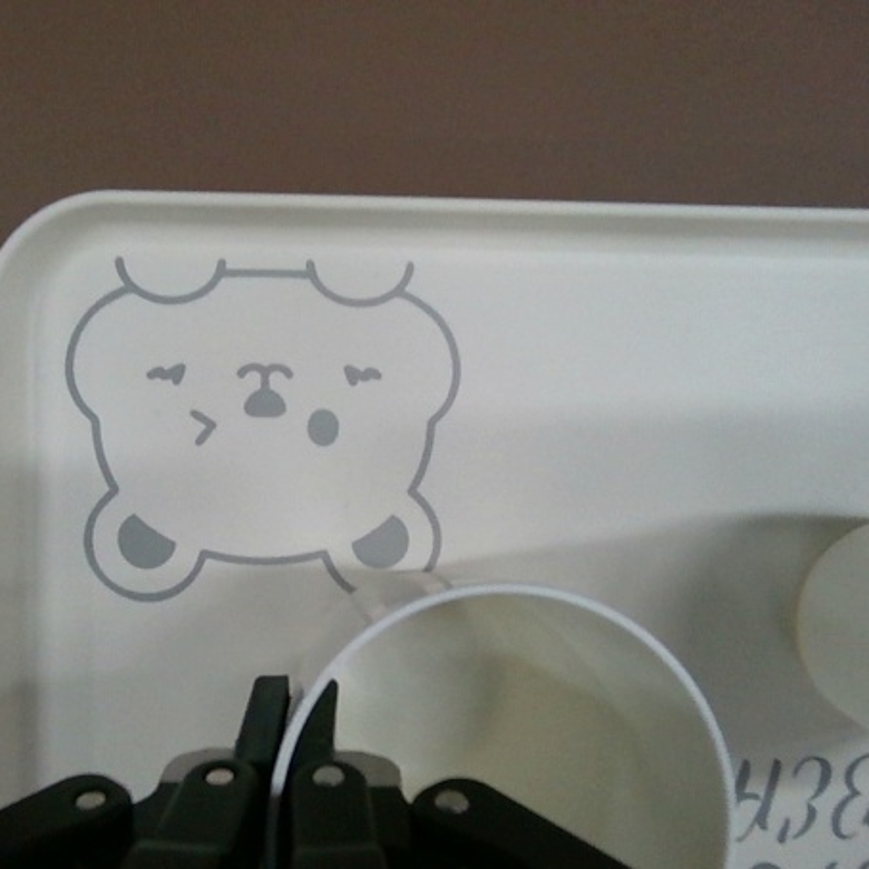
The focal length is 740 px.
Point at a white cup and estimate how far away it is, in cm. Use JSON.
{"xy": [527, 690], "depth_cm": 19.5}
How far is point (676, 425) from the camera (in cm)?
20.1
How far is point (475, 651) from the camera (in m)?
0.199
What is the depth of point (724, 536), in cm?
20.2
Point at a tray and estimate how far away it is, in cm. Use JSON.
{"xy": [253, 401], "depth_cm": 19.6}
